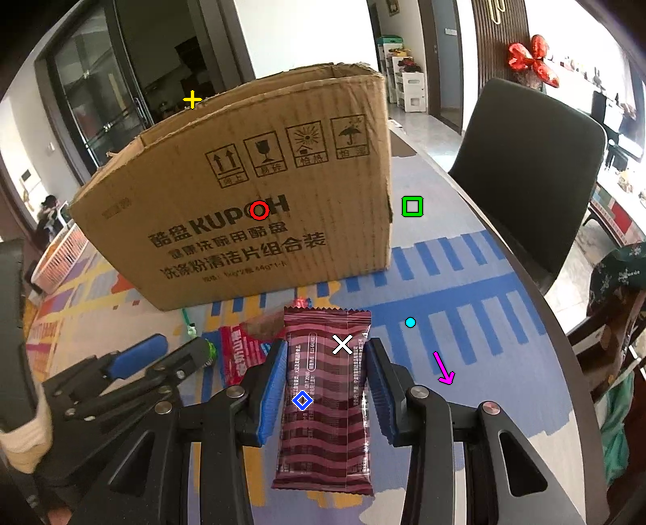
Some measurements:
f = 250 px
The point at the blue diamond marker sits 0.10 m from the camera.
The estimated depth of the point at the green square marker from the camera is 0.25 m.
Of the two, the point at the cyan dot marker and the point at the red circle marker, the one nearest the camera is the point at the red circle marker.
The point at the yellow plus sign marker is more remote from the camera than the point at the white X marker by 2.31 m.
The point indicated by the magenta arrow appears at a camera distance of 0.14 m.
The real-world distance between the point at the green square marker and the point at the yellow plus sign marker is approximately 3.80 m.
